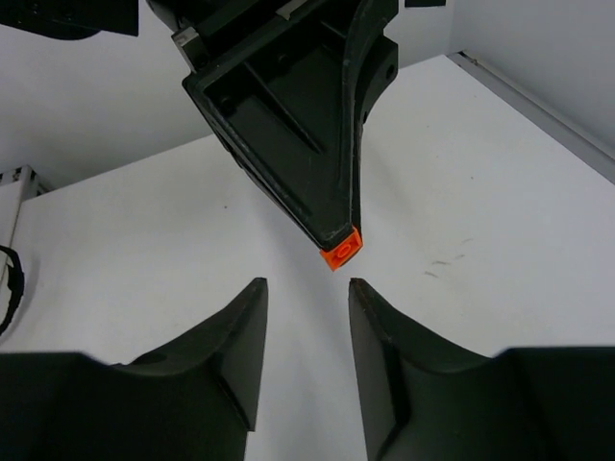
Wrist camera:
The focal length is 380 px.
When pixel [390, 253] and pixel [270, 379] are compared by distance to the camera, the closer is pixel [270, 379].
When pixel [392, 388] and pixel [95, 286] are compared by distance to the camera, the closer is pixel [392, 388].
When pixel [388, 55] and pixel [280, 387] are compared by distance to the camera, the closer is pixel [388, 55].
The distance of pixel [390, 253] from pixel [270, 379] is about 17.3 centimeters.
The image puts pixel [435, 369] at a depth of 6.4 centimeters.
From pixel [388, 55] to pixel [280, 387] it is 27.1 centimeters.
